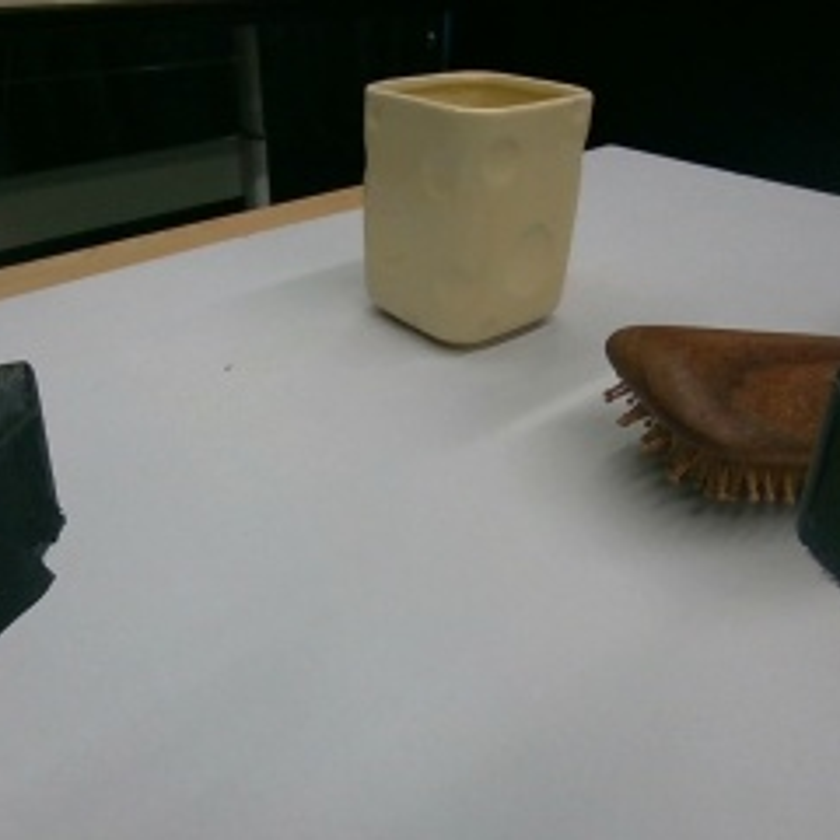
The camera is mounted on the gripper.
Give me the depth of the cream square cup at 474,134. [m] 0.304 meters
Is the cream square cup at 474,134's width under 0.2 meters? Yes
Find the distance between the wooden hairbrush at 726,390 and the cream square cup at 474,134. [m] 0.139 meters
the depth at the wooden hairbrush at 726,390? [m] 0.257 meters
